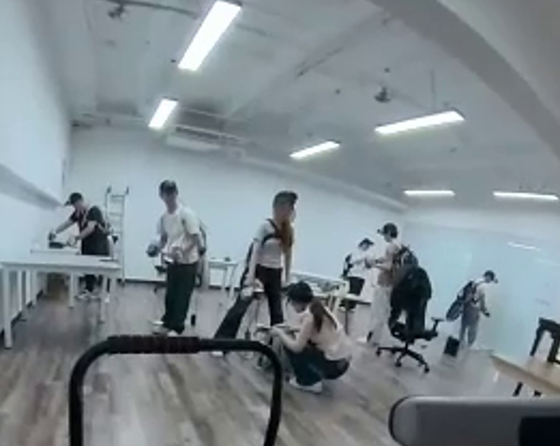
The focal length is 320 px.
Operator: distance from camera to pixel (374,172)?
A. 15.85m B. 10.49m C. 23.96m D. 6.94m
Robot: D
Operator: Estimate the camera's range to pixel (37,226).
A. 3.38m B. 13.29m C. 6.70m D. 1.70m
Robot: A
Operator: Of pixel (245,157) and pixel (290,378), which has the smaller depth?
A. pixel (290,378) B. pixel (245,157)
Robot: A
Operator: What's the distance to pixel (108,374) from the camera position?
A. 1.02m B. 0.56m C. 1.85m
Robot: C
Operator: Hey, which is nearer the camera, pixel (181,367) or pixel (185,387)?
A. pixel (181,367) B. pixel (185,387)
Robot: B
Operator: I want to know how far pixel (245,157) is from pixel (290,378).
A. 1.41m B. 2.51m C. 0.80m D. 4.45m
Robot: D
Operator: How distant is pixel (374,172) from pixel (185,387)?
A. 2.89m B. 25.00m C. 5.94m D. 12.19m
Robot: C
